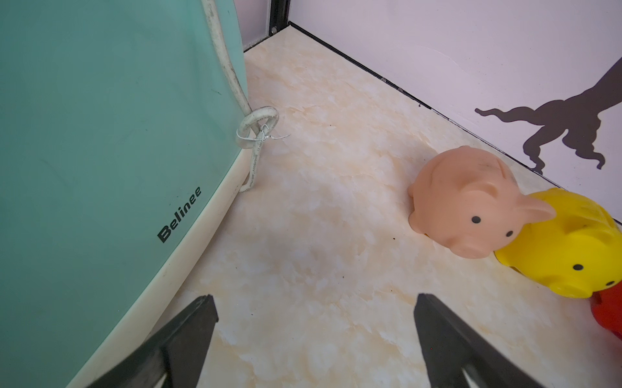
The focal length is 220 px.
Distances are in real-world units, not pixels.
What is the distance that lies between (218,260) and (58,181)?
0.14 meters

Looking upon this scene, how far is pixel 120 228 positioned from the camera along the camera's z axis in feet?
0.37

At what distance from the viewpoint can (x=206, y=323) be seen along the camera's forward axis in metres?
0.09

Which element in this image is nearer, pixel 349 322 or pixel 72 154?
pixel 72 154

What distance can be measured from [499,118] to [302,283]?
1.652 feet

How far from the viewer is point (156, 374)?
63mm

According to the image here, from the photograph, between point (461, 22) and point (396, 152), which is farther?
point (461, 22)

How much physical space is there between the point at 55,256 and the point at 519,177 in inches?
23.36

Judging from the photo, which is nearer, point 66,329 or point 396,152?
point 66,329

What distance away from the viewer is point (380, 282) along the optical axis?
0.785ft

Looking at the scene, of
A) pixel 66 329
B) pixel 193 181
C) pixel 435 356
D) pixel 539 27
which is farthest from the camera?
pixel 539 27

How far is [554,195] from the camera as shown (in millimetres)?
264

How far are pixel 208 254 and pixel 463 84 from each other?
52.4 cm

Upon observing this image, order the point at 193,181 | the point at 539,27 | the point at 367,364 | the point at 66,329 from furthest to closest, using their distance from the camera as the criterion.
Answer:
the point at 539,27 > the point at 367,364 > the point at 193,181 > the point at 66,329

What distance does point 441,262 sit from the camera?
0.895 feet

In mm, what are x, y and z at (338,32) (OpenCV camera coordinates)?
(55, -311, 468)

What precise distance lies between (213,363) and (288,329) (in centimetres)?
6.2

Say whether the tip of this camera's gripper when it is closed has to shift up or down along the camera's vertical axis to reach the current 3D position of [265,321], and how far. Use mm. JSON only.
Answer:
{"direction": "down", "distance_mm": 63}

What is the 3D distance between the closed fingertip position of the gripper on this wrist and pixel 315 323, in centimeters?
12.9

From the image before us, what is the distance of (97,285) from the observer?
11.1 centimetres

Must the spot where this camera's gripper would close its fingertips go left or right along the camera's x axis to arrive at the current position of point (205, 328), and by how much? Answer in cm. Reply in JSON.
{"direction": "left", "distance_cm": 4.4}

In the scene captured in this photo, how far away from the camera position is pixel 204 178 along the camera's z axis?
17.1 cm

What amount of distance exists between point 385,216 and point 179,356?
0.25 metres

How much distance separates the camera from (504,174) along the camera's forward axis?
8.65 inches

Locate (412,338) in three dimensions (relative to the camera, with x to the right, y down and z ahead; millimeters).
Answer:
(101, 144, 220)

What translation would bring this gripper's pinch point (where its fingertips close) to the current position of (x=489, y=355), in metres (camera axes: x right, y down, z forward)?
(0.050, -0.005, -0.034)

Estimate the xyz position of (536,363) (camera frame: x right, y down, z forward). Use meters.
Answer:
(0.248, 0.185, 0.241)
